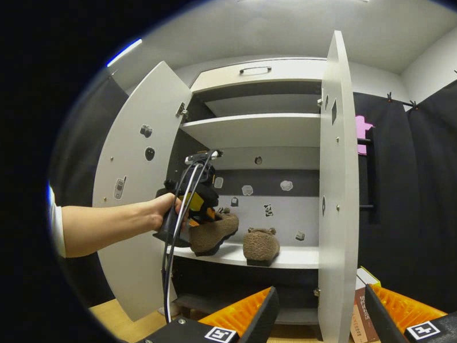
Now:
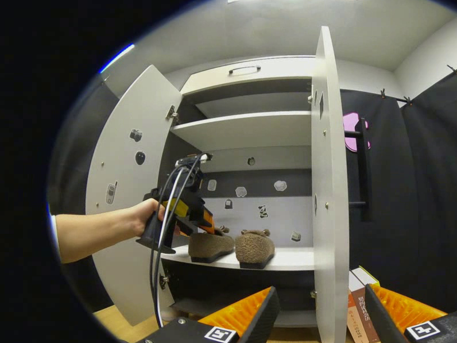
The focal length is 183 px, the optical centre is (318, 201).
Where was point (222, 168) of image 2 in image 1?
[229, 166]
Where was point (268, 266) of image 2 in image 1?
[274, 263]
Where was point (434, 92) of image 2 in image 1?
[440, 97]
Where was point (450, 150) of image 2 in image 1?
[454, 156]
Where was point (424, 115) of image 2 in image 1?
[430, 120]
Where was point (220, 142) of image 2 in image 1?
[229, 140]
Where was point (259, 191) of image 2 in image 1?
[265, 190]
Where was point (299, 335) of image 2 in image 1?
[300, 333]
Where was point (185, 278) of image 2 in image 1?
[188, 274]
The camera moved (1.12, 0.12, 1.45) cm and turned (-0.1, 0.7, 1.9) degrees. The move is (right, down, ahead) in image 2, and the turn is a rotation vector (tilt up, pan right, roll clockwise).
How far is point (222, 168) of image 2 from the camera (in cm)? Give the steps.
In image 1: (229, 166)
Lens distortion: too large to triangulate
Depth ≈ 69.5 cm
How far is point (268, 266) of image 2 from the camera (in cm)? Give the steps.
In image 1: (274, 263)
Lens distortion: too large to triangulate
Depth ≈ 41.2 cm
